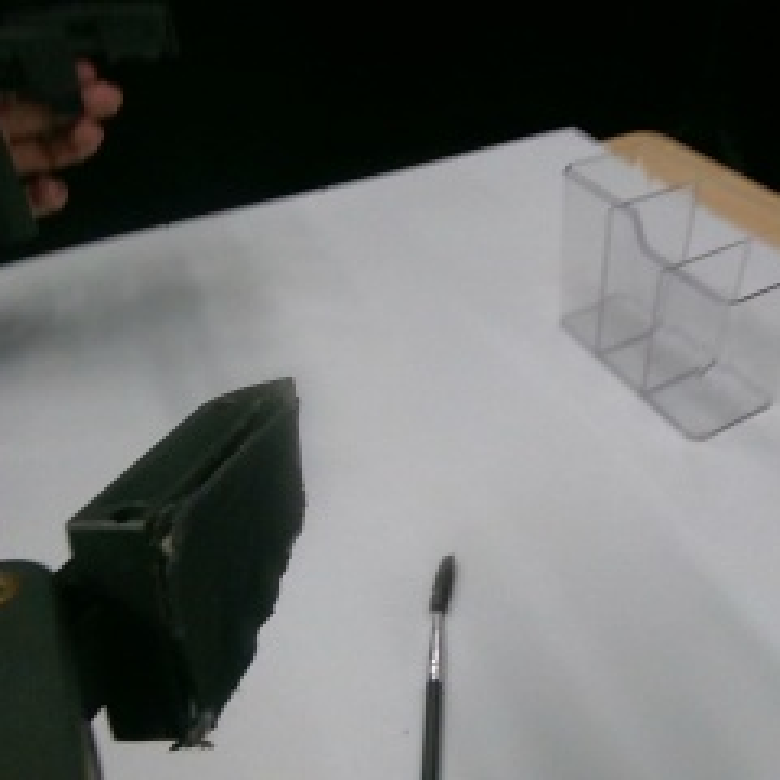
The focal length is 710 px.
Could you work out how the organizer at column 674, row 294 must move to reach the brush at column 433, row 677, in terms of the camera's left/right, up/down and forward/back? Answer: 0.107 m left, 0.154 m down and 0.065 m back
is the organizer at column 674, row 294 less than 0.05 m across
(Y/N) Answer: N
